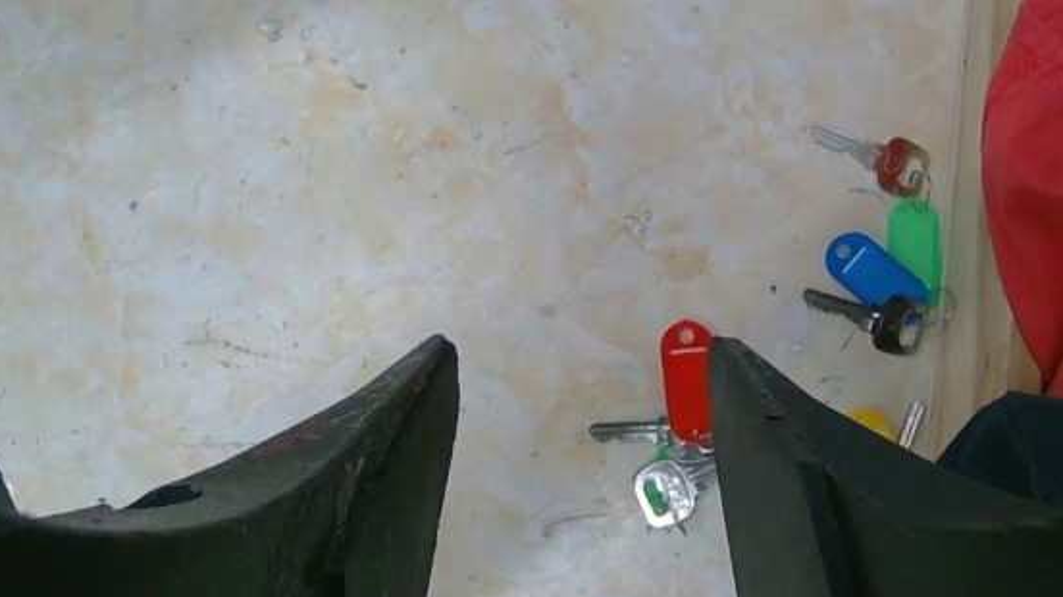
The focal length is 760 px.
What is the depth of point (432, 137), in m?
0.309
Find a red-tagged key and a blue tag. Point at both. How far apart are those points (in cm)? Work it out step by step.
Red-tagged key: pixel (686, 341), depth ≈ 30.7 cm
Blue tag: pixel (861, 264), depth ≈ 31.0 cm
Offset in the image plane ≈ 7.9 cm
Depth offset = 31.0 - 30.7 = 0.3 cm
Total distance = √(offset in the image plane² + depth offset²) = √(7.9² + 0.3²) = 7.9 cm
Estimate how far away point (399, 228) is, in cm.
30.5
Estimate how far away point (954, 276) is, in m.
0.303
